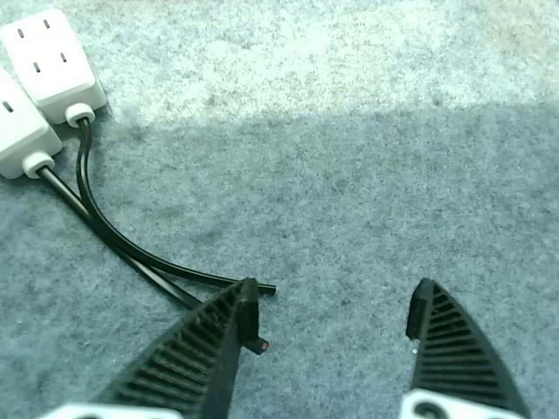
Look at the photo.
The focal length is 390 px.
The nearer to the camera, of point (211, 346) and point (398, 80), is point (211, 346).
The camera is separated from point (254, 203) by 18 centimetres.
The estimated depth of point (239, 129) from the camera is 19 centimetres.
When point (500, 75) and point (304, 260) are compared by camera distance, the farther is point (500, 75).
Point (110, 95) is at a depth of 19 centimetres.
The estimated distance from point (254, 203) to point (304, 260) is 3 centimetres.
